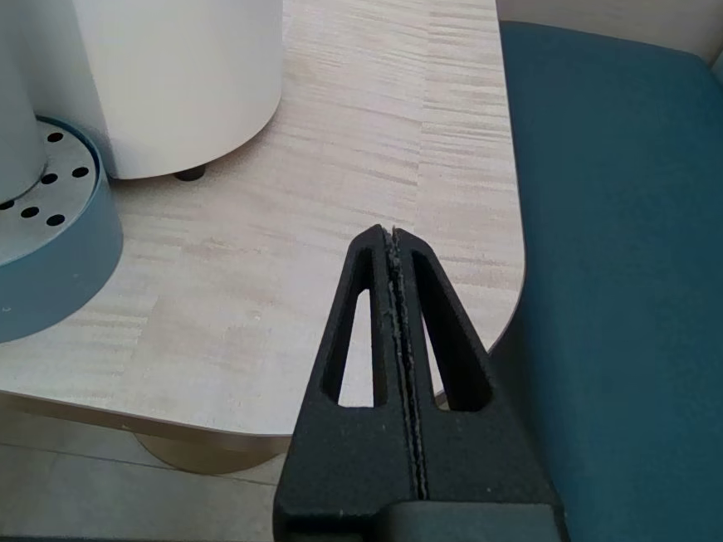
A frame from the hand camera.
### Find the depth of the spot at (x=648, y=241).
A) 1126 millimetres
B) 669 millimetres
B

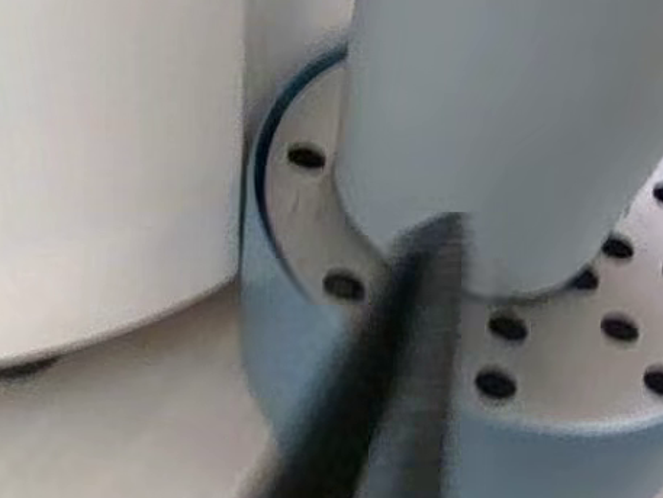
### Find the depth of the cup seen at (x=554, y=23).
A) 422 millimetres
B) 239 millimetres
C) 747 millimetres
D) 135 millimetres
D

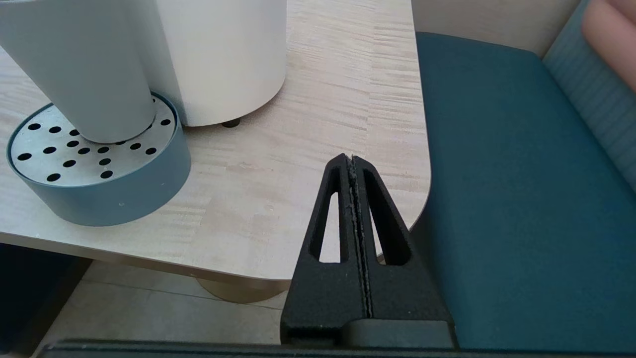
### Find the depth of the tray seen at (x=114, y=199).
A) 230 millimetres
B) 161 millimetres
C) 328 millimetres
A

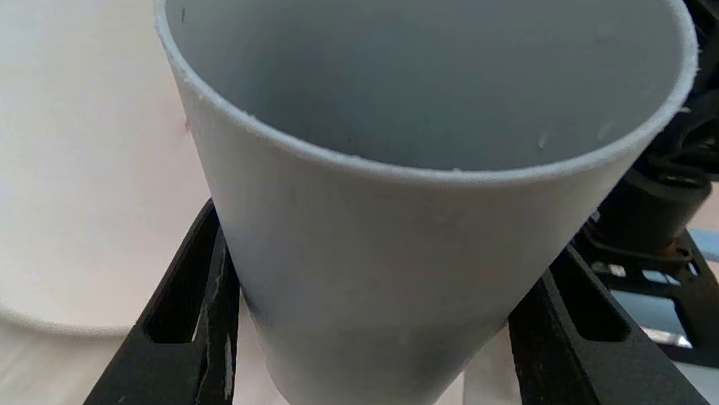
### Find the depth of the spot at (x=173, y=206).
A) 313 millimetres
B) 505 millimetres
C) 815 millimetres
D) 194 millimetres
D

